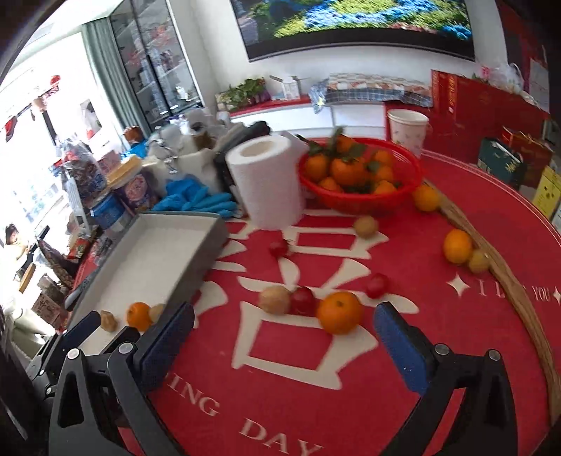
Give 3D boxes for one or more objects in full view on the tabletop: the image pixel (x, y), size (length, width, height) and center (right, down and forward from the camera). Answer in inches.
1. red cherry tomato: [378, 286], [0.8, 0.7, 0.8], [3.4, 2.1, 6.8] in
2. red cherry tomato: [278, 249], [0.8, 0.4, 0.7], [0.0, 1.0, 9.2] in

